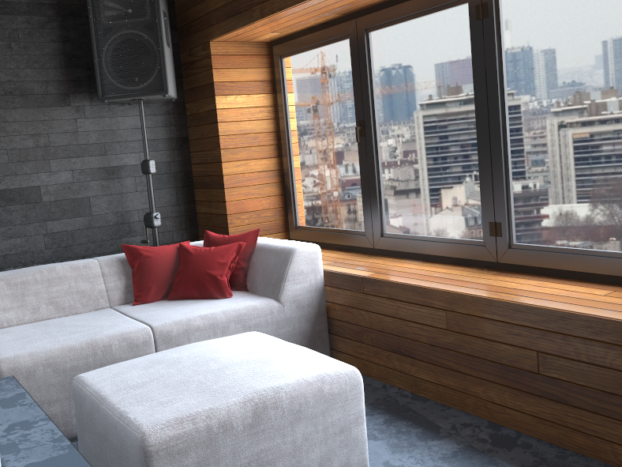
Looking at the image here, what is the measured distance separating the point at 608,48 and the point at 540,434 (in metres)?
1.54

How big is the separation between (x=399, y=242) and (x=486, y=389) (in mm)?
1228

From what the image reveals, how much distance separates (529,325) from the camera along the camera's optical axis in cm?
269

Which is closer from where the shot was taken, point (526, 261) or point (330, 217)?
point (526, 261)

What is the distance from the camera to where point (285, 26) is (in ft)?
14.1

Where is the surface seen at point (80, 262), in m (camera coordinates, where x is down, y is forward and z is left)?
(0.16, 3.86, 1.26)

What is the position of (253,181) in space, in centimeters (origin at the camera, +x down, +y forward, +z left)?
(-36, 484, 40)

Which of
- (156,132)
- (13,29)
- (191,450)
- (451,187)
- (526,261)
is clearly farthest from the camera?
(156,132)

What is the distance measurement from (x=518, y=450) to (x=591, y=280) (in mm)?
800

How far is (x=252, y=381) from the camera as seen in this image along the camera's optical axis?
2.32m

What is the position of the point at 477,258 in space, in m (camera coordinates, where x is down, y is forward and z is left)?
(0.13, 3.49, -0.83)

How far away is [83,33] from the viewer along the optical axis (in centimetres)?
465

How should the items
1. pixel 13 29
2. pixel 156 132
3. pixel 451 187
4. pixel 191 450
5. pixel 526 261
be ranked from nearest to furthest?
1. pixel 191 450
2. pixel 526 261
3. pixel 451 187
4. pixel 13 29
5. pixel 156 132

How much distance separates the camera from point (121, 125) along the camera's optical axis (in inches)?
190

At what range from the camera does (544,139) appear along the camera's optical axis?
3072 mm

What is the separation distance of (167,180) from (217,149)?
52cm

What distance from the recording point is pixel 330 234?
455 cm

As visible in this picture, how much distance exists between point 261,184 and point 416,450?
8.44 feet

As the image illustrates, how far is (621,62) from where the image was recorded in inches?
107

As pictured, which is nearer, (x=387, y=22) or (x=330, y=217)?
(x=387, y=22)

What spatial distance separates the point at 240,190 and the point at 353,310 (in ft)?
4.93

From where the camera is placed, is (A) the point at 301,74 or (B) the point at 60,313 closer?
(B) the point at 60,313

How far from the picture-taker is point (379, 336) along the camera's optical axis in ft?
11.5
